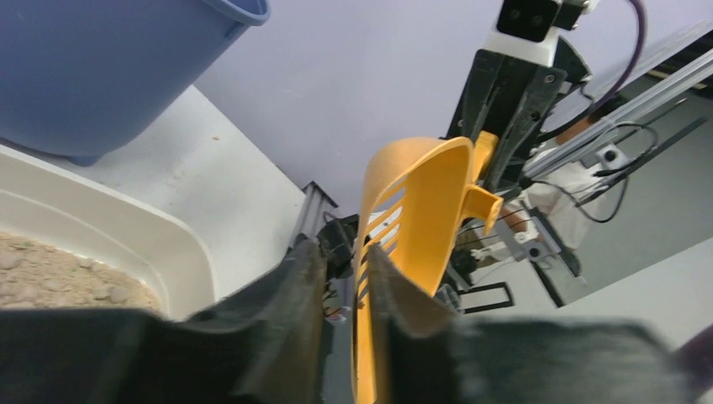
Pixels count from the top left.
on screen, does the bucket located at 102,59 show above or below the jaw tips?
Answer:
In the 2D image, the bucket located at 102,59 is above the jaw tips.
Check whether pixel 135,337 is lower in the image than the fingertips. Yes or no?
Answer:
Yes.
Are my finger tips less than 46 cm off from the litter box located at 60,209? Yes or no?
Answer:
yes
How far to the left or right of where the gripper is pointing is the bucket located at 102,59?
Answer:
The lateral offset of the bucket located at 102,59 from the gripper fingertips is 21.9 cm to the left.
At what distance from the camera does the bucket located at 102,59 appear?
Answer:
From the lens, the bucket located at 102,59 is about 31.7 cm away.
